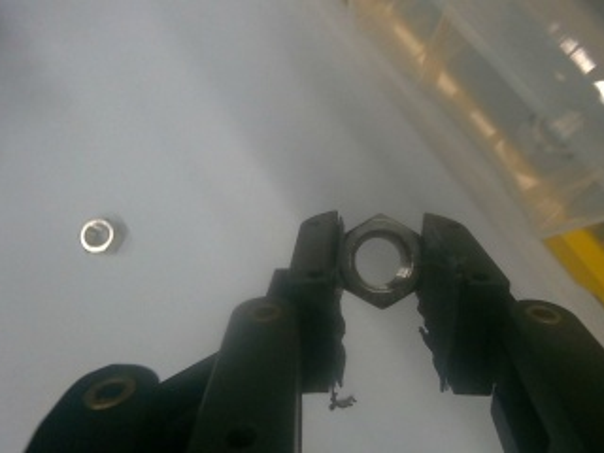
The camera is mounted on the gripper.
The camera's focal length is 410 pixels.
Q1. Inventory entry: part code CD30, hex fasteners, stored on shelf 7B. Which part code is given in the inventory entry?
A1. CD30

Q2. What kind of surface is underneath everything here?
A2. A plain, pale, smooth surface

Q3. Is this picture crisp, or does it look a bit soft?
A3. A bit soft and hazy

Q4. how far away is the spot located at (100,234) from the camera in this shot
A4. roughly 27.6 cm

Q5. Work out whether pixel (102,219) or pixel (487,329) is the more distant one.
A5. pixel (102,219)

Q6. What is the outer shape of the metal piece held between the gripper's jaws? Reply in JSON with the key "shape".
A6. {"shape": "hexagon"}

